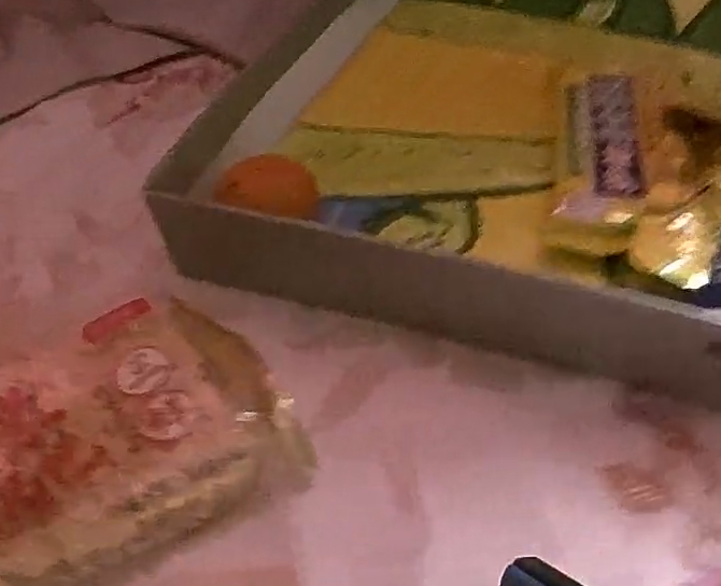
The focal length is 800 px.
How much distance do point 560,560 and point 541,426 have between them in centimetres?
3.9

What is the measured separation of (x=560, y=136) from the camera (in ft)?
0.896

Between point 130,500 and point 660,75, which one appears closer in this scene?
point 130,500

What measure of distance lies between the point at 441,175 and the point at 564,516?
5.44 inches

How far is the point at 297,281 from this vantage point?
0.241 metres

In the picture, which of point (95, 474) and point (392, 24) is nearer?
point (95, 474)

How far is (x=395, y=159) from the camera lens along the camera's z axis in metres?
0.295

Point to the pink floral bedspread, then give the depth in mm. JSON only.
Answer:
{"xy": [447, 545], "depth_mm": 185}

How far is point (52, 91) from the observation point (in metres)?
0.357

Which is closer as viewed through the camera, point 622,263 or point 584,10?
point 622,263

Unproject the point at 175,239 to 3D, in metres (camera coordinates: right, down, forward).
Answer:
(-0.059, -0.018, 0.254)

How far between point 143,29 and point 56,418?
0.864 ft

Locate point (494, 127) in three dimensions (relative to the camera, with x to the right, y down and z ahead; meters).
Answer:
(0.052, -0.063, 0.302)

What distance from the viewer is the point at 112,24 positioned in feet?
1.324

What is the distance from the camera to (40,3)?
406 mm

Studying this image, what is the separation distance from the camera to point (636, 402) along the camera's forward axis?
20.6cm

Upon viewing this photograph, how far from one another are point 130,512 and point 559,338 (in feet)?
0.388

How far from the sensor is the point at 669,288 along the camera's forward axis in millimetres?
209
